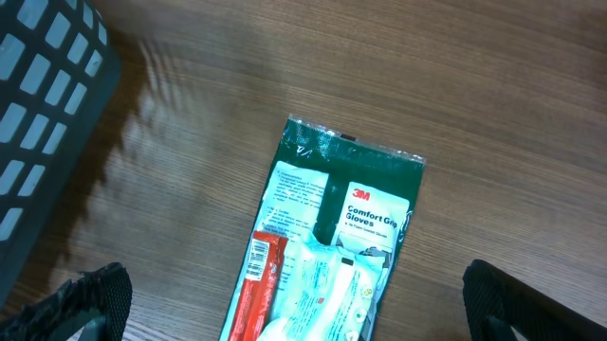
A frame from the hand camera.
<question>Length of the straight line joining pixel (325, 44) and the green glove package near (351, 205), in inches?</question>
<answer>6.8</answer>
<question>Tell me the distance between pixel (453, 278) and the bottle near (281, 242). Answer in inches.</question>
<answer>bottle not found</answer>
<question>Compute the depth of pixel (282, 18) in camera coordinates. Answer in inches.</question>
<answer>13.1</answer>
